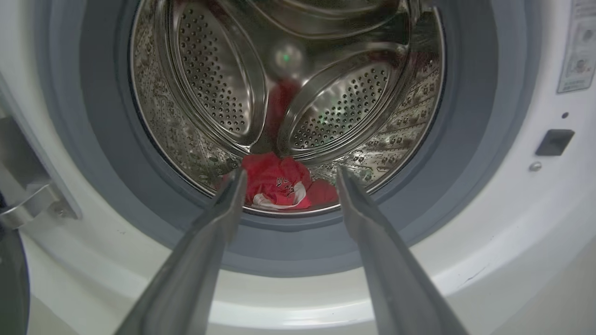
<question>Say which is nearer to the lens: the point at (547, 211) or the point at (199, 158).</question>
<answer>The point at (547, 211), I think.</answer>
<question>Give me the depth of the point at (314, 244).</question>
<answer>26.1 centimetres from the camera.</answer>
<question>what's the real distance the point at (106, 299) to the point at (490, 133)</question>
<answer>40.4 centimetres or so.</answer>
<question>I'd like the distance from the camera to the point at (262, 171).</question>
<answer>Looks like 44.1 centimetres.</answer>
